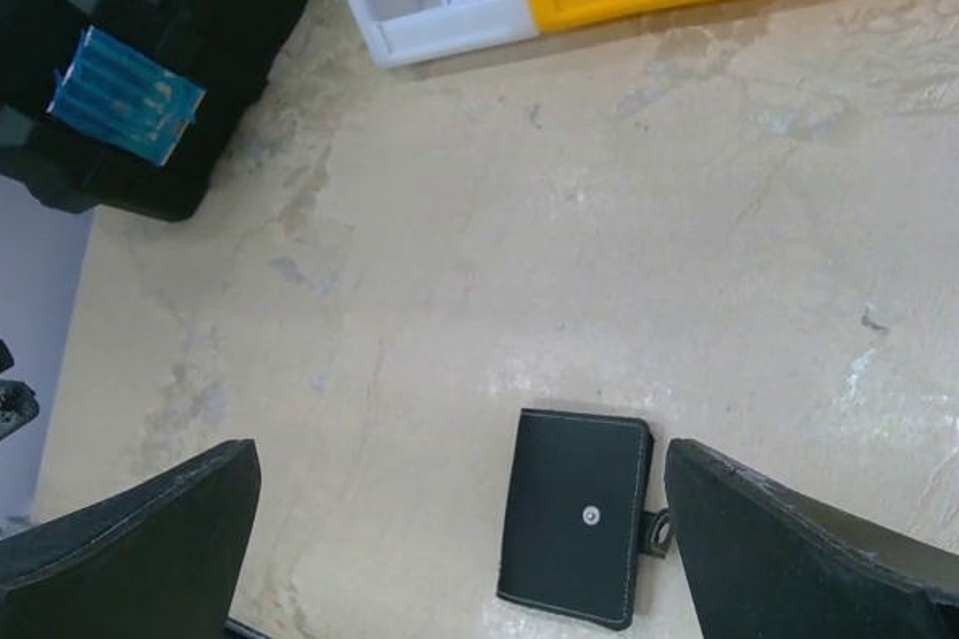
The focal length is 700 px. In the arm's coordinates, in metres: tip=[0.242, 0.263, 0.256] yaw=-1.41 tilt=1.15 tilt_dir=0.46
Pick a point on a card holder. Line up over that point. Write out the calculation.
Card holder: pixel (580, 531)
Where the gripper would land: (729, 494)
Gap right in the image: about -0.074 m
Gap up in the image: about -0.018 m
Image right, in the arm's axes = (cos(yaw), sin(yaw)) = (cos(-1.41), sin(-1.41)) = (0.160, -0.987)
Image up, in the arm's axes = (-sin(yaw), cos(yaw)) = (0.987, 0.160)
Move = gap right * image right + gap up * image up = -0.074 * (0.160, -0.987) + (-0.018) * (0.987, 0.160) = (-0.030, 0.070) m
New position = tip + move = (0.242, 0.263) + (-0.030, 0.070) = (0.212, 0.333) m
Distance to move = sqrt((-0.030)^2 + 0.070^2) = 0.076 m
Already lined up (within 0.02 m)? 0.076 >= 0.02, so no
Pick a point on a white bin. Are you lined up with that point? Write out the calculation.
White bin: pixel (417, 31)
Where the gripper would land: (729, 494)
Gap right in the image: about -0.151 m
Gap up in the image: about 0.288 m
Image right, in the arm's axes = (cos(yaw), sin(yaw)) = (cos(-1.41), sin(-1.41)) = (0.160, -0.987)
Image up, in the arm's axes = (-sin(yaw), cos(yaw)) = (0.987, 0.160)
Move = gap right * image right + gap up * image up = -0.151 * (0.160, -0.987) + 0.288 * (0.987, 0.160) = (0.260, 0.195) m
New position = tip + move = (0.242, 0.263) + (0.260, 0.195) = (0.502, 0.458) m
Distance to move = sqrt(0.260^2 + 0.195^2) = 0.325 m
Lined up (within 0.02 m)? 0.325 >= 0.02, so no
